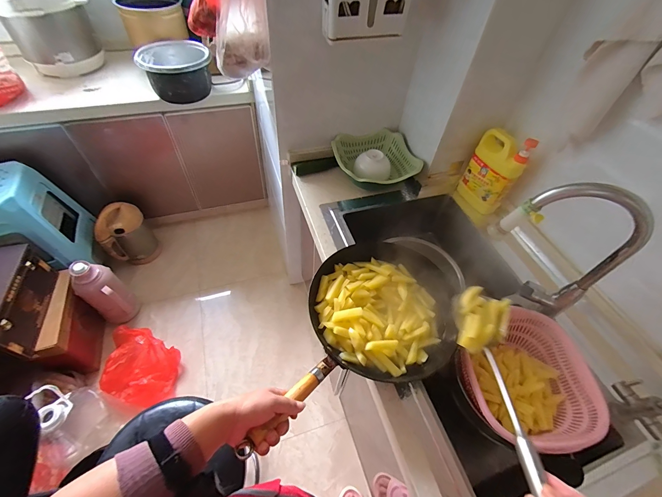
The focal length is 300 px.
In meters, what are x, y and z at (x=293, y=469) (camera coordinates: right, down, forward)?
(-0.141, 0.822, 1.133)

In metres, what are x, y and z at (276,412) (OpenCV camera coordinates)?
(-0.081, 0.245, 0.455)

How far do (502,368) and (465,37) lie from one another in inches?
29.99

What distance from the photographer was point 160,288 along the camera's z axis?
1.51m

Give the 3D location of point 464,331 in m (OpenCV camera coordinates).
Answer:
(0.233, 0.145, 0.531)

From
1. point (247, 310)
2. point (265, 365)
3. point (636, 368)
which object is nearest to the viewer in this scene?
point (636, 368)

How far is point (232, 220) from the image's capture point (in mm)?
1826

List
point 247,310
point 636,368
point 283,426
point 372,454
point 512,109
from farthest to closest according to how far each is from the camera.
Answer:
point 247,310, point 372,454, point 512,109, point 636,368, point 283,426

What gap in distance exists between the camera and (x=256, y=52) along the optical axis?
77.0cm

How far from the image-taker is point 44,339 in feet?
3.50

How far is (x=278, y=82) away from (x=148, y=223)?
1.18 meters

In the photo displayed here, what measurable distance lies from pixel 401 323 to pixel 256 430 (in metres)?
0.35

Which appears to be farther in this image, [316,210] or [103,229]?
[103,229]

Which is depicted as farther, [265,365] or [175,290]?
[175,290]

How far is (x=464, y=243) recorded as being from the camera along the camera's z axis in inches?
39.85

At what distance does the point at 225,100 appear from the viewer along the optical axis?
1.33m

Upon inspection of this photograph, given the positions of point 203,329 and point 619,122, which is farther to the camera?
point 203,329

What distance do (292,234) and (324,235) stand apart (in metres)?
0.45

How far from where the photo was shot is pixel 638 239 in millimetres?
518

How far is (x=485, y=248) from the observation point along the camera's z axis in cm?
98.6

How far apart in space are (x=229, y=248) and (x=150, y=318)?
20.19 inches

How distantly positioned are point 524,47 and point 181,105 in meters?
1.20

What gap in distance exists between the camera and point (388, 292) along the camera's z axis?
70.7 centimetres
